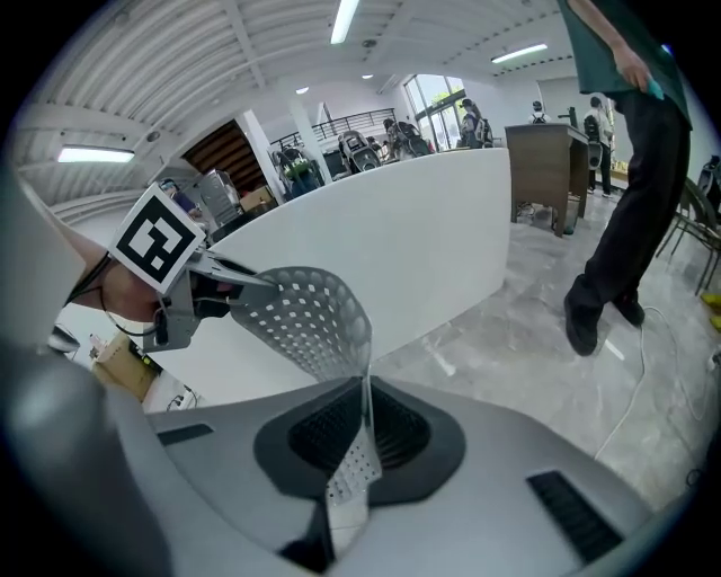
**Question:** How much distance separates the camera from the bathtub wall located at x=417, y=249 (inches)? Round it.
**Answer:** 17 in

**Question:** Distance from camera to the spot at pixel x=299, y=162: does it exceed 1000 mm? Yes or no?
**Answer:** Yes

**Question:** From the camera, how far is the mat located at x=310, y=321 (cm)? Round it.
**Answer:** 21 cm

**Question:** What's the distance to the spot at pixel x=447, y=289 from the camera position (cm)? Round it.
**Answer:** 54 cm

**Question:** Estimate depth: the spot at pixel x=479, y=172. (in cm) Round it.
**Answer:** 37 cm

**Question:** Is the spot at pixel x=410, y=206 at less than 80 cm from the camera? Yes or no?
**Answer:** Yes

